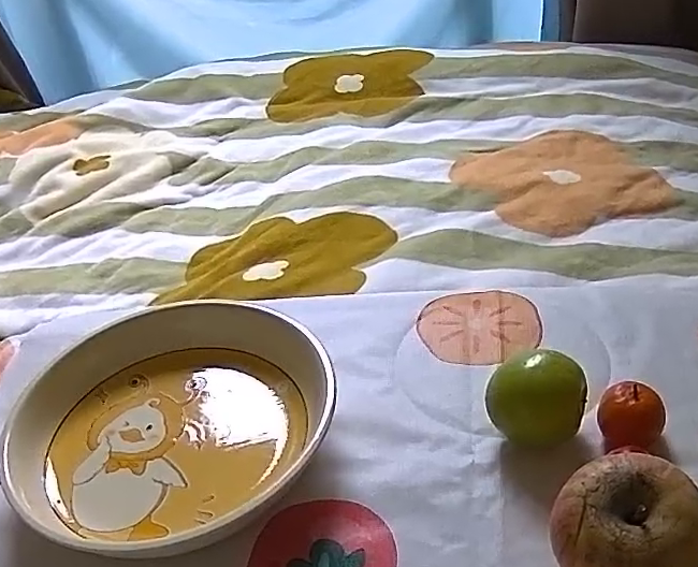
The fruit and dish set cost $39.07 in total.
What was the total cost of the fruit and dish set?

$39.07

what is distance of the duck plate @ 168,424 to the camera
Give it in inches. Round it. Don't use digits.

eighteen inches

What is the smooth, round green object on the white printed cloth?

It looks like a green fruit, possibly a lime or a green plum.

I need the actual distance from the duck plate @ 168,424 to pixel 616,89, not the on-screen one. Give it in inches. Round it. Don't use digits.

forty inches

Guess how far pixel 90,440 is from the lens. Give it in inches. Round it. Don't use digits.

eighteen inches

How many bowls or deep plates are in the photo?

There is one.

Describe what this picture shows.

A deep plate with a cartoon duck sits on a white fruit-print cloth beside a few round fruits, with a striped, flower-patterned blanket behind them.

